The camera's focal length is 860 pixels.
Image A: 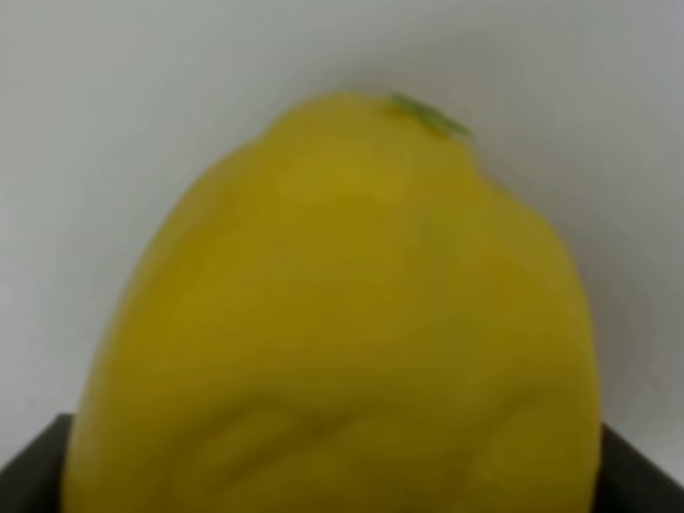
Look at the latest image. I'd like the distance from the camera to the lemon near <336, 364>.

approximately 8.6cm

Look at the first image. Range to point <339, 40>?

approximately 12.7cm

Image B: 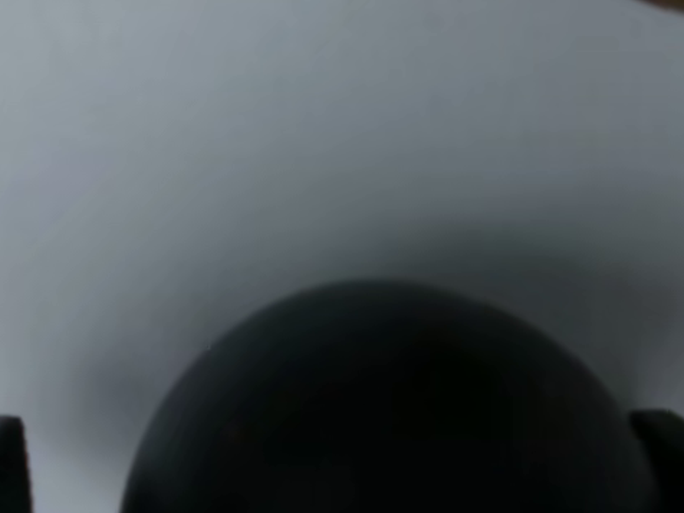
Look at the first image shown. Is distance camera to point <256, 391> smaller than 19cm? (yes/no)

yes

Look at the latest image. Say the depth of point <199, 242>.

approximately 12.4cm

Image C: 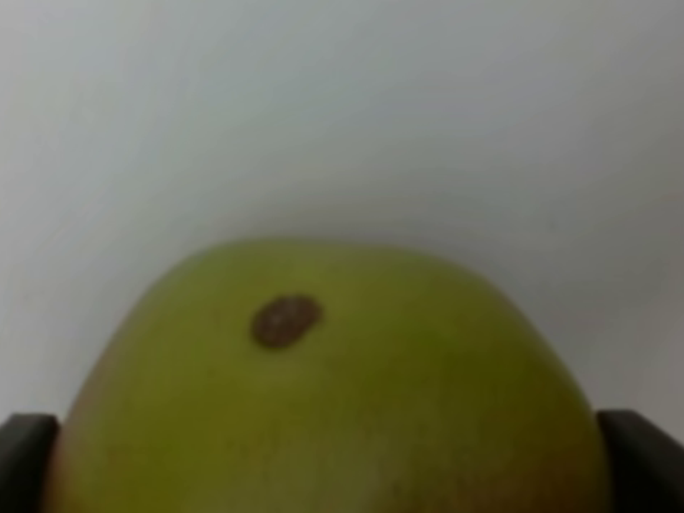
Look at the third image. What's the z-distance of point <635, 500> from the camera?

approximately 11.1cm

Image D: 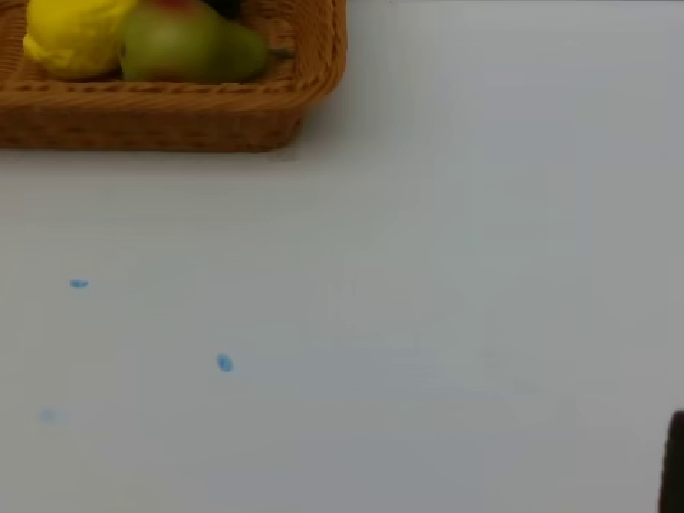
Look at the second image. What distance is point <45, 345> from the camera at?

approximately 13.1cm

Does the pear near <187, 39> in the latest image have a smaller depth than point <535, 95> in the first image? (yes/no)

no

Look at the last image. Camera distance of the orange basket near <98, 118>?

approximately 50.8cm

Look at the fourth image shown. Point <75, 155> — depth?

approximately 54.6cm

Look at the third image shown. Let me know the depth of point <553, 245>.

approximately 14.9cm

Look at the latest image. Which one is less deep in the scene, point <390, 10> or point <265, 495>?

point <265, 495>

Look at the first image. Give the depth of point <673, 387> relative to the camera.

approximately 13.5cm

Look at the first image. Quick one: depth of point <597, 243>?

approximately 13.1cm

